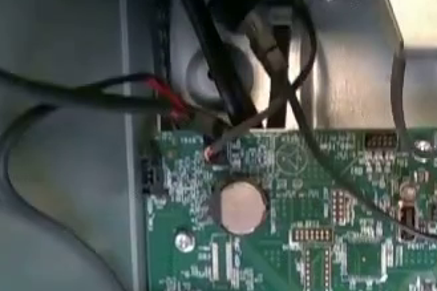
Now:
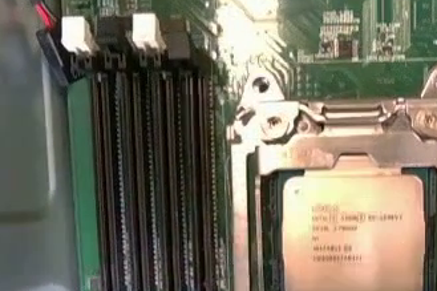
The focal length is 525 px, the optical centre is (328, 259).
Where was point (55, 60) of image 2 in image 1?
out of view
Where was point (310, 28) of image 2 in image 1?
out of view
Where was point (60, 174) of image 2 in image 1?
out of view
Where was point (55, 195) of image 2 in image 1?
out of view
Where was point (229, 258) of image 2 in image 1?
out of view
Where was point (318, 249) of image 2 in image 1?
out of view
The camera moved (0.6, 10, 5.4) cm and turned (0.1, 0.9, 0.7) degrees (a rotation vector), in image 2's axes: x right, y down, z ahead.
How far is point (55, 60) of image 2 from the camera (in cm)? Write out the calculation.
Same point in image 1: out of view, so can't triangulate
Depth ≈ 15.3 cm
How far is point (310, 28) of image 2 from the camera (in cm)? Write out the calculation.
Same point in image 1: out of view, so can't triangulate
Depth ≈ 16.0 cm
